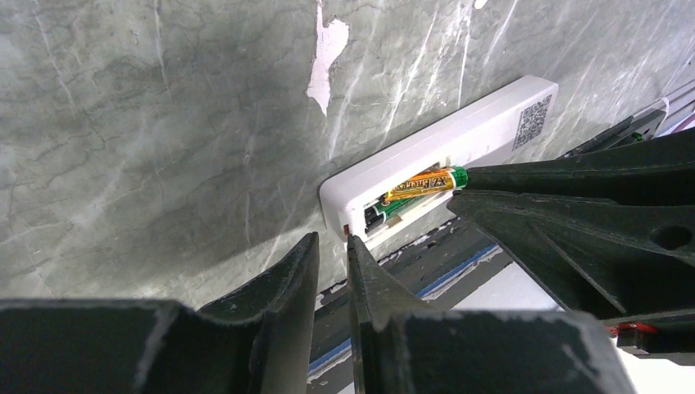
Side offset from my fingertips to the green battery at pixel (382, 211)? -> Right by 2.2 cm
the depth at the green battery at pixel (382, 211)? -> 15.8 cm
